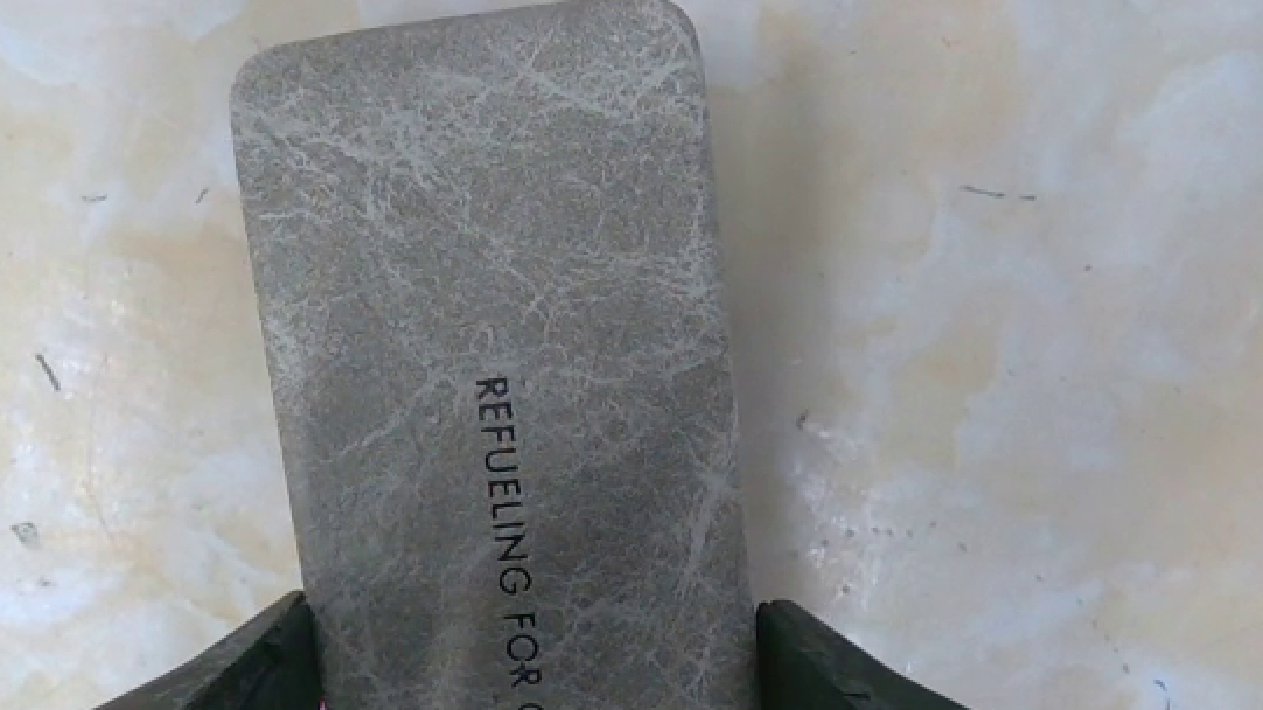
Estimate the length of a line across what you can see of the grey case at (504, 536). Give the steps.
True size ≈ 6.2 cm
Edges: (302, 555), (739, 515)
Apparent size = sqrt((739 - 302)^2 + (555 - 515)^2) = 439 px
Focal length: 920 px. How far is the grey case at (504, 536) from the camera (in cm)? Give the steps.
Distance = focal length * true size / apparent size = 920 * 6.2 / 439 = 13.0 cm
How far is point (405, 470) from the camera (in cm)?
12.8
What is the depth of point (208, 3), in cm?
15.4
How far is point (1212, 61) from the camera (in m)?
0.147
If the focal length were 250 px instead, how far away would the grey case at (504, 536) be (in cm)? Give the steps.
Distance = focal length * true size / apparent size = 250 * 6.2 / 439 = 3.5 cm
